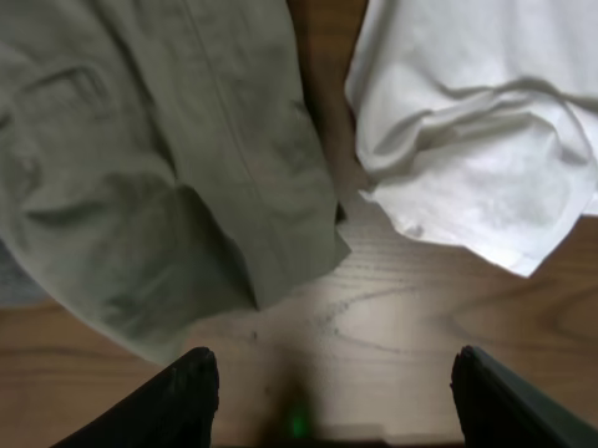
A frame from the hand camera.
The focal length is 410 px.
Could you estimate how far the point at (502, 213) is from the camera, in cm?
27.1
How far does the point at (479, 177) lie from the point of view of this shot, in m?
0.264
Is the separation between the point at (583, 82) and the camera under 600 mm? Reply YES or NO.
YES
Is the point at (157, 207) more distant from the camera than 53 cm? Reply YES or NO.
NO
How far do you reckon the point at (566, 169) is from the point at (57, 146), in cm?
30.6
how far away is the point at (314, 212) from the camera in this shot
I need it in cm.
25.3
